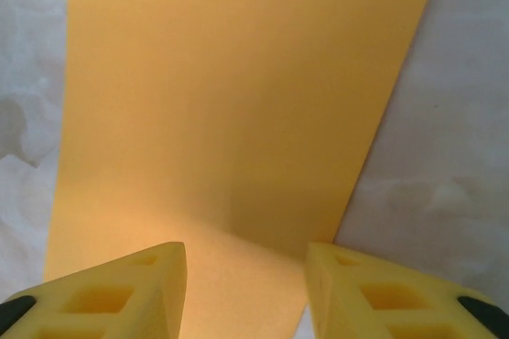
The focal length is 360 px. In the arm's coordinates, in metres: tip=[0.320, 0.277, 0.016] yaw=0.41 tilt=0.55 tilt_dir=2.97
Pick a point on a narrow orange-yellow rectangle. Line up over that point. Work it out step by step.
Narrow orange-yellow rectangle: at (227, 82)
Where the gripper would land: (257, 249)
Offset right in the picture ≈ -0.008 m
Offset up in the picture ≈ 0.045 m
Picture right, in the arm's axes = (cos(yaw), sin(yaw)) = (cos(0.41), sin(0.41)) = (0.917, 0.399)
Picture up, in the arm's axes = (-sin(yaw), cos(yaw)) = (-0.399, 0.917)
Move = offset right · picture right + offset up · picture up = -0.008 · (0.917, 0.399) + 0.045 · (-0.399, 0.917) = (-0.025, 0.038) m
New position = tip + move = (0.320, 0.277) + (-0.025, 0.038) = (0.295, 0.315) m
Distance to move = √((-0.025)² + 0.038²) = 0.045 m
Lined up before the move (within 0.02 m)? 0.045 ≥ 0.02, so no
